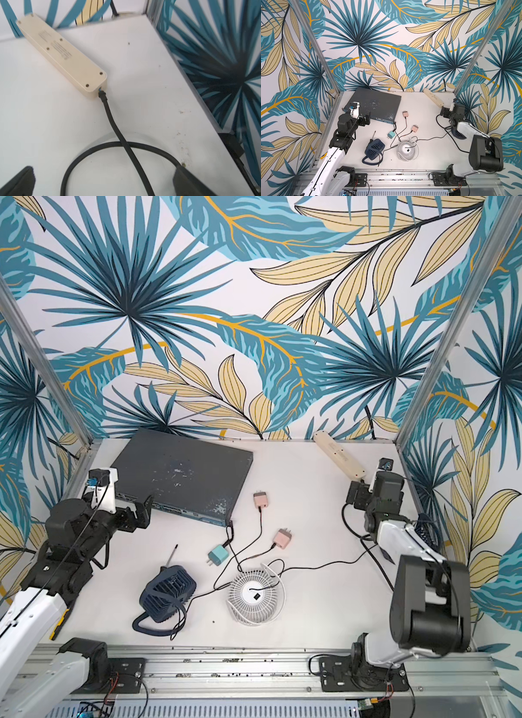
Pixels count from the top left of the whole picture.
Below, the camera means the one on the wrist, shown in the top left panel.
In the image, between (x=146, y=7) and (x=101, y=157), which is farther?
(x=146, y=7)

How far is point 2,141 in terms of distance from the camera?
0.650 ft

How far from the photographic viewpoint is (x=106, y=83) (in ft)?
0.834

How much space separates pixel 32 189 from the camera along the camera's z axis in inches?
3.39

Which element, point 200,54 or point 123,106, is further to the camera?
point 200,54

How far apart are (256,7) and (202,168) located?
0.690 ft

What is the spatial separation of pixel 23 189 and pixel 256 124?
12.03 inches

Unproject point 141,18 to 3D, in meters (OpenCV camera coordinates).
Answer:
(0.025, -0.190, 0.370)

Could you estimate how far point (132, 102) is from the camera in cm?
26.3

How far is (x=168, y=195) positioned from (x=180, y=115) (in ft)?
0.374

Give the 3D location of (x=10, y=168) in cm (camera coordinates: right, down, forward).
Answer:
(-17.5, 9.6, 18.6)

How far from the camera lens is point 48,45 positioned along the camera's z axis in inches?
10.07

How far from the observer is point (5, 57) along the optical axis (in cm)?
26.8

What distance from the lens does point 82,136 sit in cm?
22.3

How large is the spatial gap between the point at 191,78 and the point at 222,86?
0.076 meters

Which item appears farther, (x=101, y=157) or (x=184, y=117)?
(x=184, y=117)

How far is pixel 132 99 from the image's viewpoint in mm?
267
